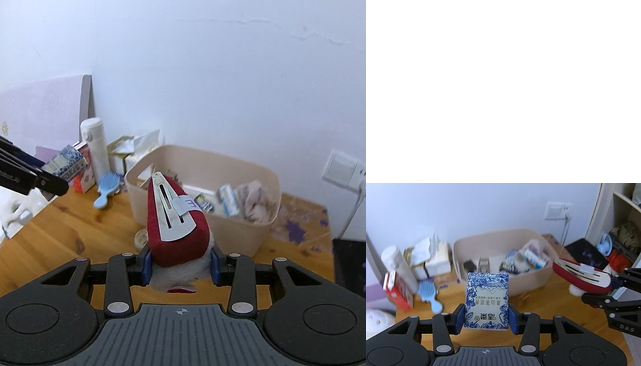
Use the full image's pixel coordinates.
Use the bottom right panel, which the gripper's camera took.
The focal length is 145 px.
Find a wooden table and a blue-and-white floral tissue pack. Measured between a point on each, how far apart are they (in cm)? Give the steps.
Wooden table: at (554, 304), depth ≈ 40.9 cm
Blue-and-white floral tissue pack: at (487, 299), depth ≈ 13.0 cm
Gap in the image plane ≈ 21.9 cm
Depth gap = 40.9 - 13.0 = 27.9 cm
Distance = √(gap in the image plane² + depth gap²) = √(21.9² + 27.9²) = 35.5 cm
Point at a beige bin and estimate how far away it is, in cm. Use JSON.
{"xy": [506, 265], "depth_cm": 45.7}
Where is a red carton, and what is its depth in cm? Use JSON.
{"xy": [398, 292], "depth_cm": 35.2}
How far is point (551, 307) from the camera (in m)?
0.40
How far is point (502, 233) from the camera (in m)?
0.49
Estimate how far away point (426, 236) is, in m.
0.53
